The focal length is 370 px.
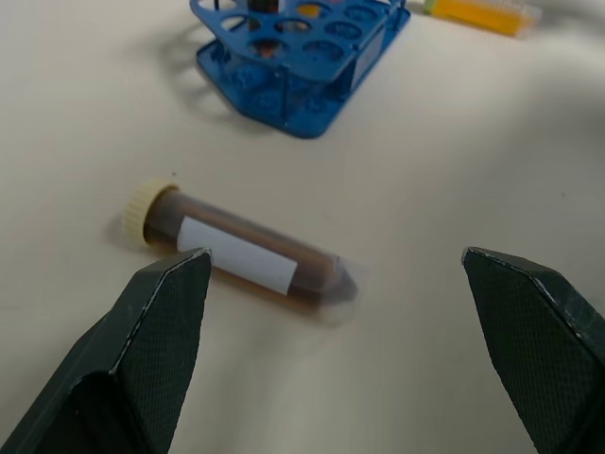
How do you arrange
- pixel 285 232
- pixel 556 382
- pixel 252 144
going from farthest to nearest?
pixel 252 144, pixel 285 232, pixel 556 382

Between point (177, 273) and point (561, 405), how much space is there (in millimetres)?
77

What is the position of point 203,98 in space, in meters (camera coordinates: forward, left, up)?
(0.277, 0.074, 0.098)

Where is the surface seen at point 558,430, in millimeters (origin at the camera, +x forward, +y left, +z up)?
(65, -45, -36)

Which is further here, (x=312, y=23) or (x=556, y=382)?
(x=312, y=23)

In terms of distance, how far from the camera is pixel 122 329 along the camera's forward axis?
2.41 inches

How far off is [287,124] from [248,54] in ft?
0.168

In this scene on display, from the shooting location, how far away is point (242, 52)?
0.792 feet

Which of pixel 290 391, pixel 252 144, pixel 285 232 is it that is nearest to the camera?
pixel 290 391

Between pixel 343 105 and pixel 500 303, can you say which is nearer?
pixel 500 303

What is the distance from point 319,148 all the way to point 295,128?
2.2 centimetres

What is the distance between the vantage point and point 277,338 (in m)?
0.169

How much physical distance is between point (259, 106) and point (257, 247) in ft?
0.419

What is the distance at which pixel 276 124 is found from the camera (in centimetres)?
25.7

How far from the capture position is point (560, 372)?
0.064m

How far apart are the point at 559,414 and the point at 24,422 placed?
0.086m

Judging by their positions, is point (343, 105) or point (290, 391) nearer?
point (290, 391)

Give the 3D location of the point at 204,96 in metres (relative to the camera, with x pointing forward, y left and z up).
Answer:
(0.279, 0.074, 0.101)

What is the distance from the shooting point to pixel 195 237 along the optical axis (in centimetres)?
17.9

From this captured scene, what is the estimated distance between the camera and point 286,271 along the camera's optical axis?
0.558 feet

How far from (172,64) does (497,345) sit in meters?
0.307

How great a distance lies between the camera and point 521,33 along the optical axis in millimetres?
398

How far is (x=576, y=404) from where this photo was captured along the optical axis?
2.40 inches
